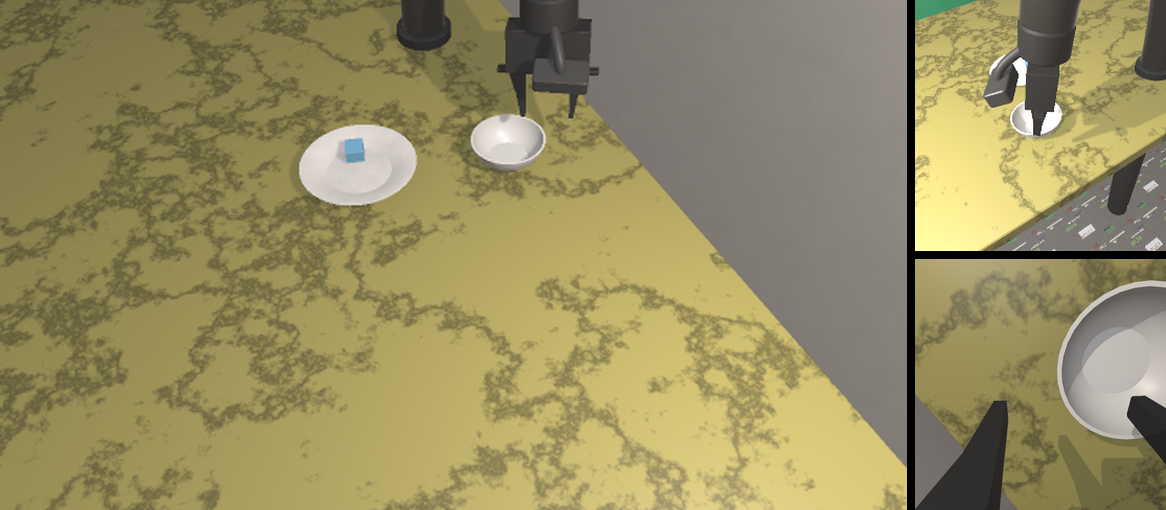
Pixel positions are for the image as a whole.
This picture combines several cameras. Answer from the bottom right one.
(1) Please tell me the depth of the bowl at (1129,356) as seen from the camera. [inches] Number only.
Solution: 6.0
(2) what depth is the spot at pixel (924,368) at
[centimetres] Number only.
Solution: 15.1
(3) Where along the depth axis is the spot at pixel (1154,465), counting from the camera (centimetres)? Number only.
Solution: 18.8
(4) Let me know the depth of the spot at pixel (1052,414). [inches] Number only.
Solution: 6.6
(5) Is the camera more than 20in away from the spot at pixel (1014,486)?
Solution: No.
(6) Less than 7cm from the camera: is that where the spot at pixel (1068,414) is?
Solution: No.
